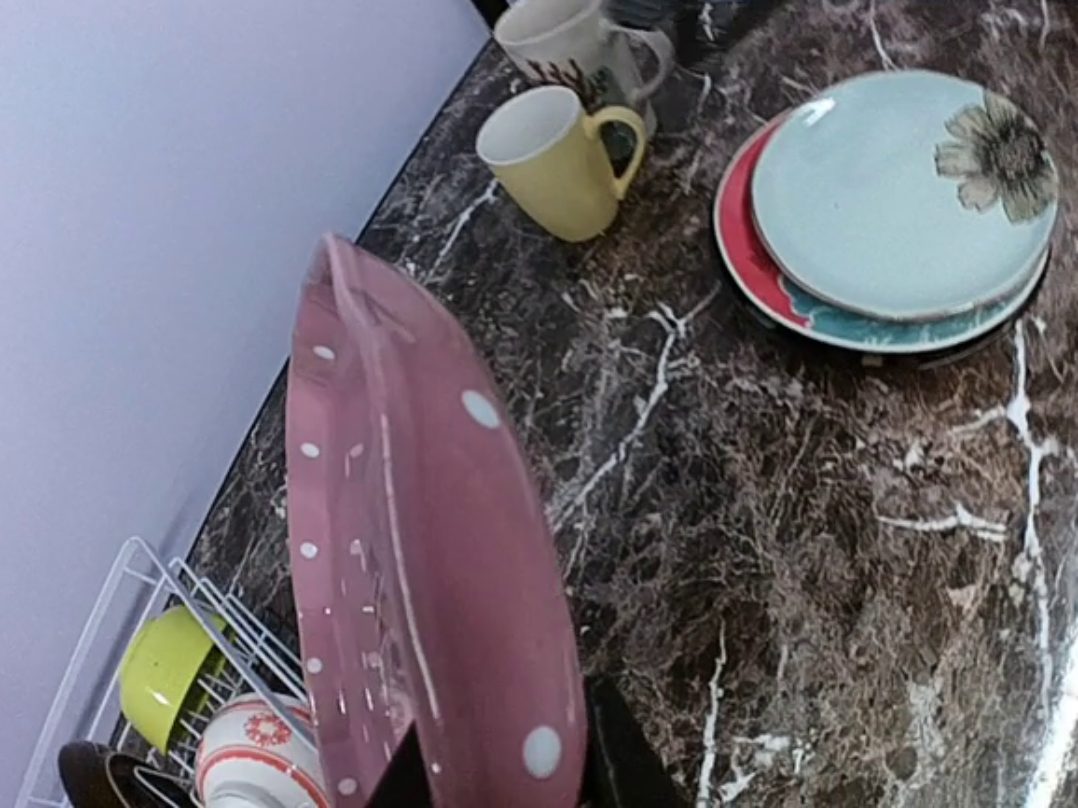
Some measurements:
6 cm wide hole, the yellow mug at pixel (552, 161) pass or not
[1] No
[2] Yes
[1] No

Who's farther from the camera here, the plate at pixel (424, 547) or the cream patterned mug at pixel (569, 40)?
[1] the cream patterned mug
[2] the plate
[1] the cream patterned mug

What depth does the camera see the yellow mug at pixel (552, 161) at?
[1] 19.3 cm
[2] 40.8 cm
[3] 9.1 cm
[2] 40.8 cm

